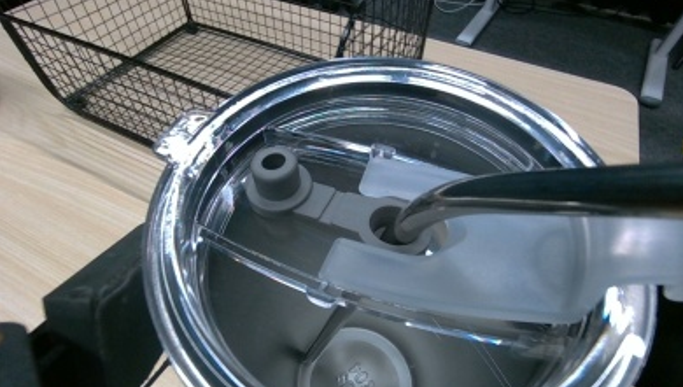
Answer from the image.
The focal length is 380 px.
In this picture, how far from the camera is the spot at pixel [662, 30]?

The camera is separated from the spot at pixel [662, 30] by 181.1cm.

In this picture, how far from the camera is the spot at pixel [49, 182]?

The camera is separated from the spot at pixel [49, 182] by 33.5cm.

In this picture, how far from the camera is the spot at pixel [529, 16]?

The camera is separated from the spot at pixel [529, 16] by 187.7cm.

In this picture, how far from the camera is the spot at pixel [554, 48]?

The camera is separated from the spot at pixel [554, 48] by 169.7cm.

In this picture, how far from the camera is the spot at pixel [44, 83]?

The camera is separated from the spot at pixel [44, 83] by 37.9cm.

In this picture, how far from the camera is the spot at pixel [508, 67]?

The camera is separated from the spot at pixel [508, 67] by 46.6cm.

